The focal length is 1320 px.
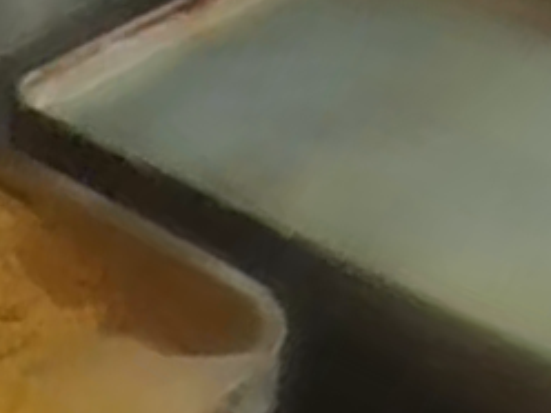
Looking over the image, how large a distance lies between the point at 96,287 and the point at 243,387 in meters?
0.178

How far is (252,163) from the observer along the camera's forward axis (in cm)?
85.0

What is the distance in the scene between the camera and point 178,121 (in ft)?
2.846

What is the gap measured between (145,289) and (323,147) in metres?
0.201

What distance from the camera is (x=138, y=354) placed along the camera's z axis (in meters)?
0.614

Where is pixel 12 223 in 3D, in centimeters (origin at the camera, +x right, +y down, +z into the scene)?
(-15.8, 1.0, 78.2)

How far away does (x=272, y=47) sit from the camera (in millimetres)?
978

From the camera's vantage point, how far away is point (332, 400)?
0.748 meters

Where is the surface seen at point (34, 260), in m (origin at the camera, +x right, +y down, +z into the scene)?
(-0.141, 0.032, 0.764)

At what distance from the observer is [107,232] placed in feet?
2.478

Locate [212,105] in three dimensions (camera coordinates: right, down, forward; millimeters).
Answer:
(-43, -68, 891)

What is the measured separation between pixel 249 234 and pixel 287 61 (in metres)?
0.293

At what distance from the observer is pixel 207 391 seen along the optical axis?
1.947 feet

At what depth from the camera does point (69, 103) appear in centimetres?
86.0

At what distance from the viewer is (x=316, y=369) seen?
29.00 inches

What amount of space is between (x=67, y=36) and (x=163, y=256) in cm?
59.8
